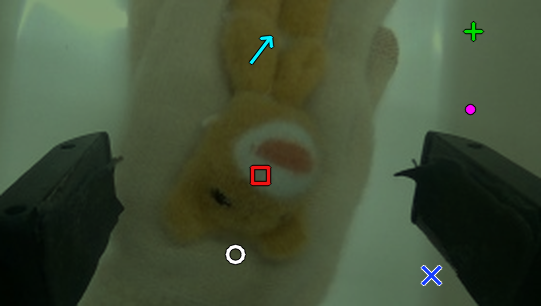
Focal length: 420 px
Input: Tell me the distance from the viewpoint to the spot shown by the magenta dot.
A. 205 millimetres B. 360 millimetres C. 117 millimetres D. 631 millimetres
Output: A
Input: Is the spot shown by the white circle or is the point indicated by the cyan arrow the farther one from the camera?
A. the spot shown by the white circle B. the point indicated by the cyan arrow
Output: B
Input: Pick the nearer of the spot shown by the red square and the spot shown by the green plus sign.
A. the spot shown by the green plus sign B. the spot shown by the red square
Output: B
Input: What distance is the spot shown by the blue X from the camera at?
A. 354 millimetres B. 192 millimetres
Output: B
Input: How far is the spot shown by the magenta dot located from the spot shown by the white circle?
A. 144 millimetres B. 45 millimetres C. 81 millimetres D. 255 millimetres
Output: A
